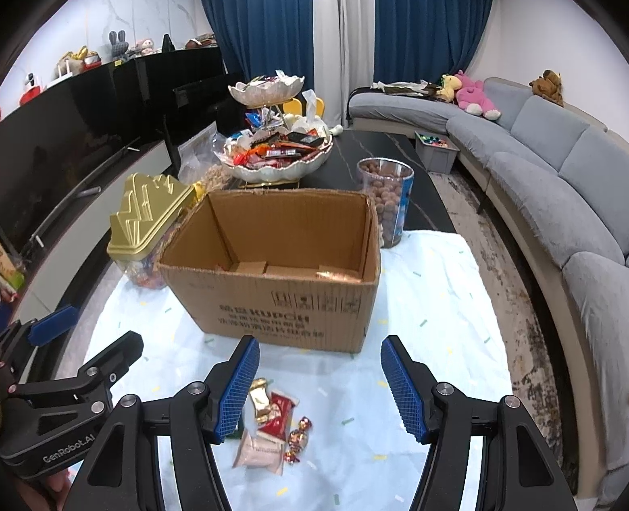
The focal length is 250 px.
**Question:** Estimate depth: the open cardboard box @ (275, 301). (in centimetres) Format: JSON
**Answer:** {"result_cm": 23}

**Question:** From where this photo was taken, how far away is the gold wrapper @ (260, 398), in centimetres? Format: JSON
**Answer:** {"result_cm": 26}

**Question:** Find the depth of the red packet @ (278, 412). (in centimetres) Format: JSON
**Answer:** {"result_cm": 24}

**Question:** How far off is the small foil candy @ (298, 438) from whoever took this picture, in centimetres? Format: JSON
**Answer:** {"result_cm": 22}

**Question:** Range to the gold-lidded candy jar @ (147, 221), in centimetres? Format: JSON
**Answer:** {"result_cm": 36}

**Question:** I want to know how far pixel (270, 198) is from the camera. (in centimetres) Format: JSON
**Answer:** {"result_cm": 33}

**Question:** How far would I have to move to get from the small foil candy @ (298, 438) to the gold-lidded candy jar @ (147, 221) in a straight line, in centimetres? Format: JSON
**Answer:** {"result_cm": 40}

**Question:** In three-dimensional space, how far apart are pixel (263, 84) and the red packet @ (278, 412), in centimetres? Format: JSON
**Answer:** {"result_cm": 63}

